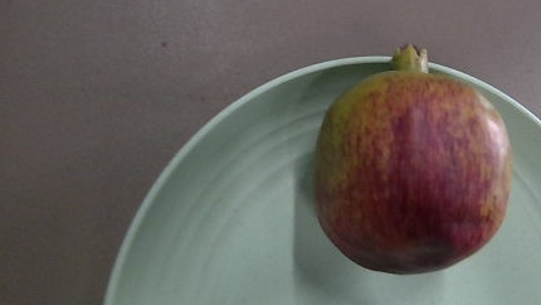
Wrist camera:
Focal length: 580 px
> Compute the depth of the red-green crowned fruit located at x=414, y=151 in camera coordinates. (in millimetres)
about 194 millimetres
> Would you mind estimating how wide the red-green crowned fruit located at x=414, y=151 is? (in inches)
about 3.0 inches
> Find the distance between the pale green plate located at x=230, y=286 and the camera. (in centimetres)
about 22.8 centimetres
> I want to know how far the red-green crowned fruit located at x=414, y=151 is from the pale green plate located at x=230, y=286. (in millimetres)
about 94 millimetres
